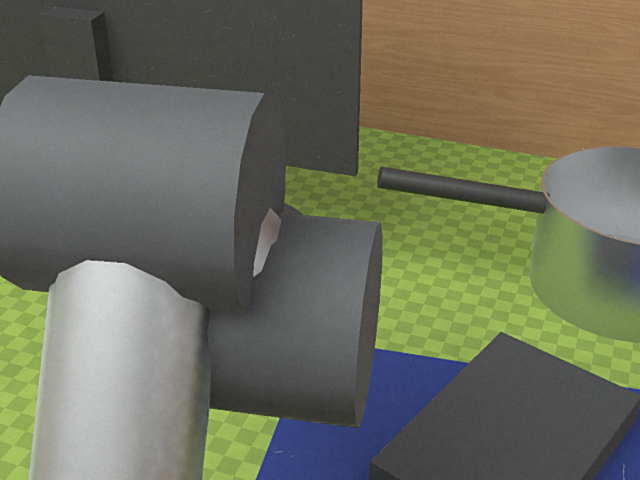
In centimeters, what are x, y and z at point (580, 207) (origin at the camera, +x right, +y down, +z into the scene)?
(29.5, -3.7, 99.5)

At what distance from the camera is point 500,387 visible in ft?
2.509

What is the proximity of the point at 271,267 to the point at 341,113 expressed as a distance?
0.435m

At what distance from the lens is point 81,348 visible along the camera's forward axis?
0.379m

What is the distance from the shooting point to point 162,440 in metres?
0.385

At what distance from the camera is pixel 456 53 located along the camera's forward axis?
1.153 m

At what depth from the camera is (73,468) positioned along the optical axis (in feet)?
1.240

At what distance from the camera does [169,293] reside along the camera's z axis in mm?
383

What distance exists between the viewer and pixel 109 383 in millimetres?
377

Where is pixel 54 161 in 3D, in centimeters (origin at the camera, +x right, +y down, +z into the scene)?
(-11.2, -3.3, 37.1)

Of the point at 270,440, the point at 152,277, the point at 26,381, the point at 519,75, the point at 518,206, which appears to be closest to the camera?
the point at 152,277

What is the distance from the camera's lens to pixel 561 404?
0.747 meters

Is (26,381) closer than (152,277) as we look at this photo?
No

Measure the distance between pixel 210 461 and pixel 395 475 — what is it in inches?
6.28

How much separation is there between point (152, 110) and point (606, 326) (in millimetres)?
616

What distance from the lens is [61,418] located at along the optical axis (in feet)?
1.255

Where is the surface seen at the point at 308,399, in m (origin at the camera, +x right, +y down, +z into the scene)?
(-0.005, 0.074, 0.410)

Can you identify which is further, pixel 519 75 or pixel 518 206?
pixel 519 75

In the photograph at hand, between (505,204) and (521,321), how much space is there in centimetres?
12.1

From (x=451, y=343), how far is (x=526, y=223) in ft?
0.815

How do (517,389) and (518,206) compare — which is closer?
(517,389)

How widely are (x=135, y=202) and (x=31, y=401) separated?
1.626ft

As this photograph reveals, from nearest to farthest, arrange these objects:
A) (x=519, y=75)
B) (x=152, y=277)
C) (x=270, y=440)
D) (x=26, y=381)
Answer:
1. (x=152, y=277)
2. (x=270, y=440)
3. (x=26, y=381)
4. (x=519, y=75)
